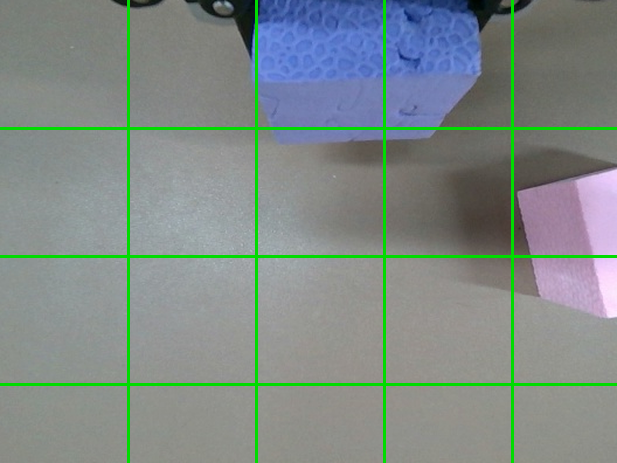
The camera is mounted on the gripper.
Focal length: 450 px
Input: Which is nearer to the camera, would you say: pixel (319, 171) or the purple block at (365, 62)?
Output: Looks like the purple block at (365, 62).
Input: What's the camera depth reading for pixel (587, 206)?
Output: That's 7.1 in.
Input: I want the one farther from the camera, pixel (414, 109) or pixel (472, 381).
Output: It would be pixel (472, 381).
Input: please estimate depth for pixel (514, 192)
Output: 9.4 in from the camera.
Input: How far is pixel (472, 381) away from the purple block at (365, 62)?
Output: Looks like 7.5 in.
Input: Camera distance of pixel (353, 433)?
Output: 9.6 in.
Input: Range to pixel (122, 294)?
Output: Its depth is about 9.7 in.
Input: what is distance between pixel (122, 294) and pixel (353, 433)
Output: I get 5.7 in.
